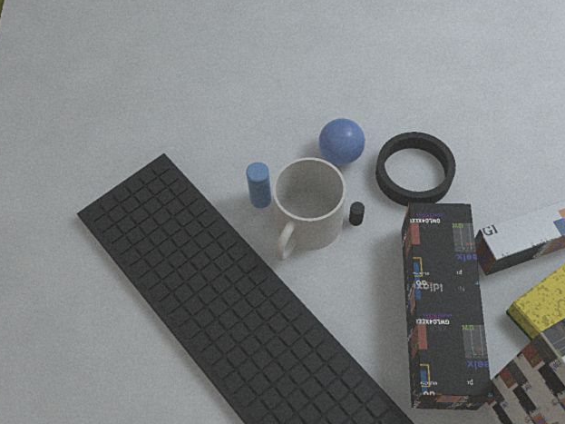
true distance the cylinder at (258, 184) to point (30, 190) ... 297 mm
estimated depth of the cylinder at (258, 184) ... 741 mm
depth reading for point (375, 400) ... 664 mm
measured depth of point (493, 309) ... 723 mm
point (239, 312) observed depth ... 713 mm
